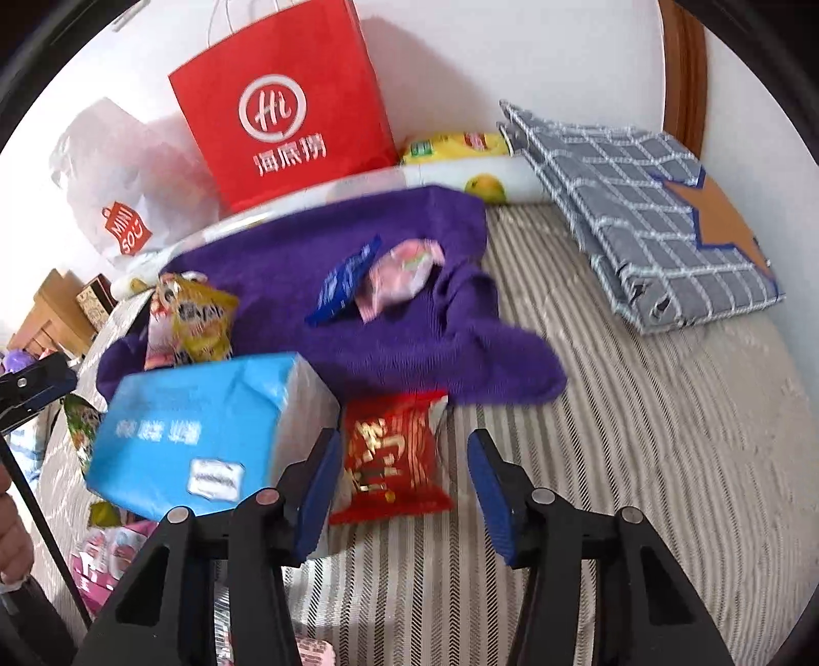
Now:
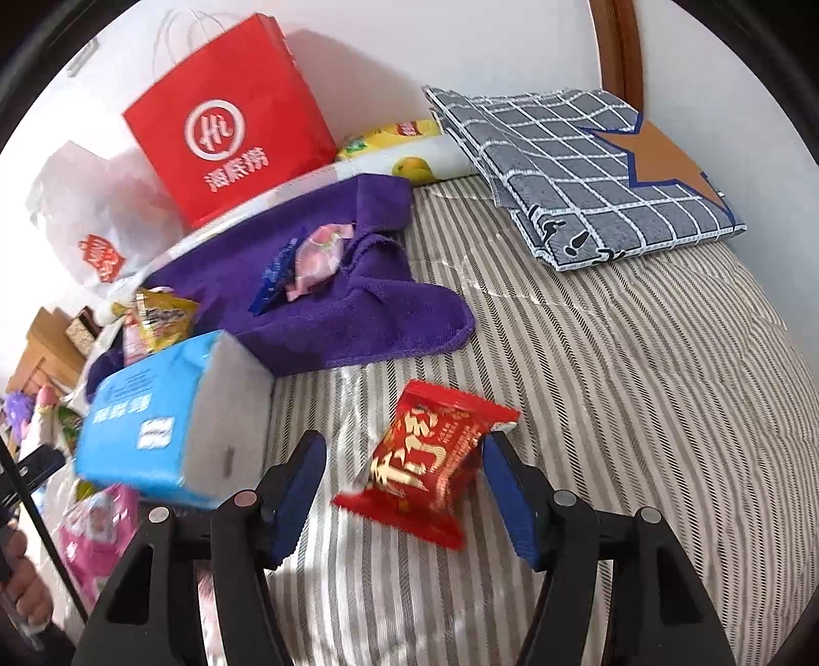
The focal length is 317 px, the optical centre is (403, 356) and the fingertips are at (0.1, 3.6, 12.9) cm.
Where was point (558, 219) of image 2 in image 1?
[645, 280]
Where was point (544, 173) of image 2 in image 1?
[630, 225]
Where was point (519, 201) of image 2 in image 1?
[609, 253]
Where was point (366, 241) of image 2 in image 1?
[462, 272]
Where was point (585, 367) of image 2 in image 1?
[657, 433]
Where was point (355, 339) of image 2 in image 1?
[448, 381]
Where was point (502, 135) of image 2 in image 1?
[588, 174]
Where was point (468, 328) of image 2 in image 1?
[562, 383]
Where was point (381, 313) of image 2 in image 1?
[480, 358]
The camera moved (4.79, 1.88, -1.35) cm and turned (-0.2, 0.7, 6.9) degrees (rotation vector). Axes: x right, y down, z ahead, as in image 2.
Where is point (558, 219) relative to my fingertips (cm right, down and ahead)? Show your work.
Same point in image 1: (645, 280)
Lens distortion: too large to triangulate
Estimated depth ~ 16.9 cm
Right of the camera ~ 9.8 cm
Down from the camera ~ -8.7 cm
Offset = (right, down, depth) - fingertips = (9.8, -8.7, 16.9) - (0.1, 3.6, 12.9) = (9.7, -12.3, 4.0) cm
Would closing now pinch that exact spot? no
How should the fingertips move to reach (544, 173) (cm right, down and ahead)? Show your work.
Same point in image 1: (630, 225)
Lens distortion: too large to triangulate
Estimated depth ~ 19.4 cm
Right of the camera ~ 10.8 cm
Down from the camera ~ -13.9 cm
Offset = (right, down, depth) - fingertips = (10.8, -13.9, 19.4) - (0.1, 3.6, 12.9) = (10.7, -17.5, 6.5) cm
Would closing now pinch that exact spot? no
